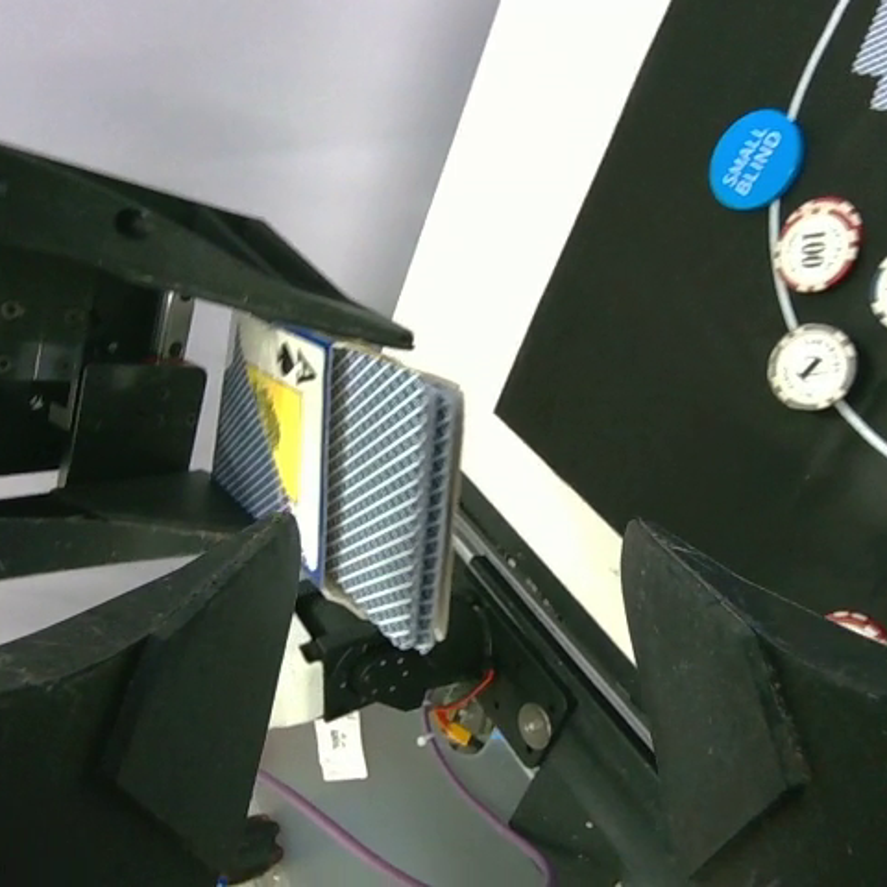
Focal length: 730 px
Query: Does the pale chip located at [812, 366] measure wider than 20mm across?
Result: yes
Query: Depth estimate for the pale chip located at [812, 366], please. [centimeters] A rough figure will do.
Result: approximately 34cm
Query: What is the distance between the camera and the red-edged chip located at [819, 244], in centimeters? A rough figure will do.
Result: approximately 35cm
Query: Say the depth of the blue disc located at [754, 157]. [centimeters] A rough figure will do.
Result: approximately 37cm
